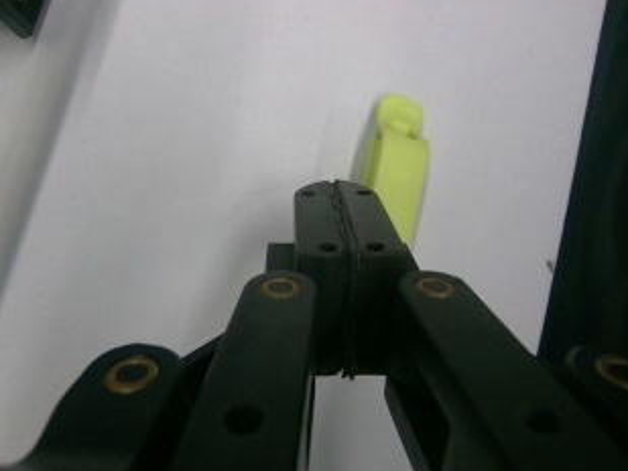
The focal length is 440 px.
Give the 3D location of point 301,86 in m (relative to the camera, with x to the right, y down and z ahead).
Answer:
(-0.003, -0.041, 0.121)

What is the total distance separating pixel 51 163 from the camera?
0.351 ft

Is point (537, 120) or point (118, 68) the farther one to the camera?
point (537, 120)

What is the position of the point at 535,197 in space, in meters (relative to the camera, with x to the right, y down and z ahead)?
(0.065, -0.011, 0.131)

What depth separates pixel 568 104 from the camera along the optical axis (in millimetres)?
136

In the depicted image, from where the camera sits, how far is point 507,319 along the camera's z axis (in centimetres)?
12.6

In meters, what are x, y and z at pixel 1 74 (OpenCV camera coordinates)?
(-0.078, -0.040, 0.107)

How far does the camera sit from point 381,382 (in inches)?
4.60

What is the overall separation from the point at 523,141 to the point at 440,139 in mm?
26

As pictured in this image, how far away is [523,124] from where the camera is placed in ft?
0.435

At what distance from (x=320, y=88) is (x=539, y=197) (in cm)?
7.2

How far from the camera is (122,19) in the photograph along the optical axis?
113 mm

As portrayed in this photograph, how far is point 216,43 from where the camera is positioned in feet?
0.385

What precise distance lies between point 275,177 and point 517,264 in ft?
0.241

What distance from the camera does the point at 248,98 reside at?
118 millimetres

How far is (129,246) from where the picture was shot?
10.9 centimetres

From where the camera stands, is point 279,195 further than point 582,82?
No

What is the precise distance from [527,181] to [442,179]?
2.7cm

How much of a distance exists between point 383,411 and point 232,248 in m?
0.058

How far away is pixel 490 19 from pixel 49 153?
0.129 meters
